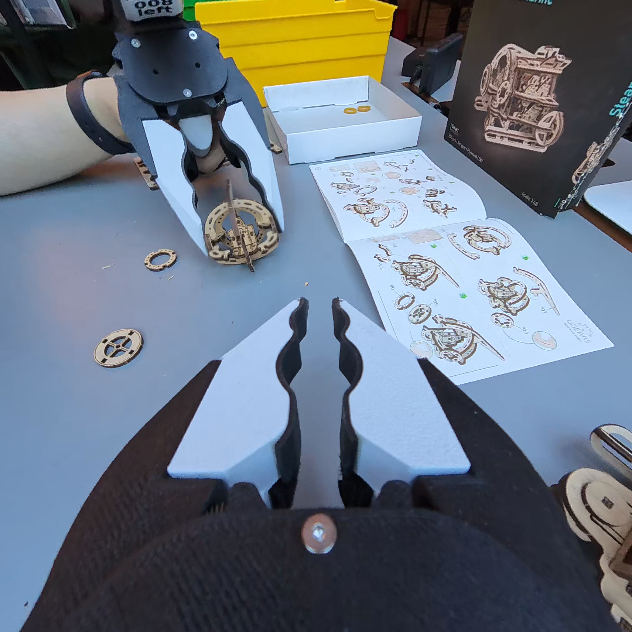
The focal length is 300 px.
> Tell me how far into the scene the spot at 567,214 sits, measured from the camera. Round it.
Approx. 0.28 metres.
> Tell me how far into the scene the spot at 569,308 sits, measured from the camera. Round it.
Approx. 0.21 metres.
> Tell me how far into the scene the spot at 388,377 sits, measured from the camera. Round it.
Approx. 0.09 metres.
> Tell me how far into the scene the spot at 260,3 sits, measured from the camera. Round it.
Approx. 0.55 metres.
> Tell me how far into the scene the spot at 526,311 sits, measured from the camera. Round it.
Approx. 0.21 metres.
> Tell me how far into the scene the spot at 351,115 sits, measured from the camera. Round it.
Approx. 0.46 metres.
